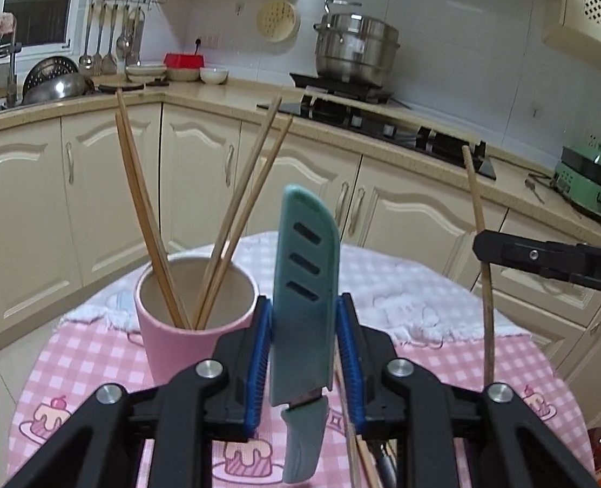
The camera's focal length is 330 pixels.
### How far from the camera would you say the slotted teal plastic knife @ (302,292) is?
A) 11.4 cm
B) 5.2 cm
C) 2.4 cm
A) 11.4 cm

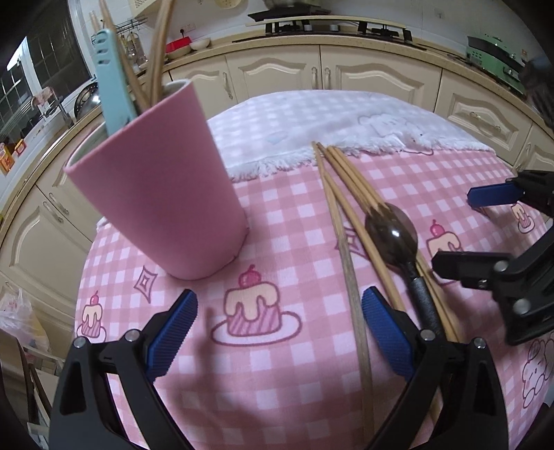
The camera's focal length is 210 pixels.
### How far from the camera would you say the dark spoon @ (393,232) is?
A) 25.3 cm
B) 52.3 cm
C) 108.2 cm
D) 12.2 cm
D) 12.2 cm

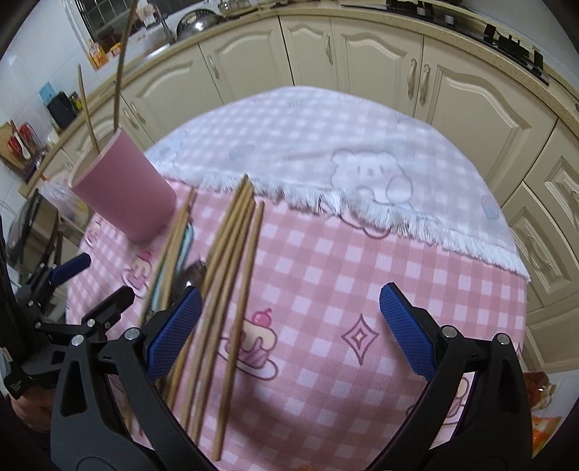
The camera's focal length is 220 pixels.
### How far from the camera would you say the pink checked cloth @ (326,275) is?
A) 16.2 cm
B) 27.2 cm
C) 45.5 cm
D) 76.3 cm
A) 16.2 cm

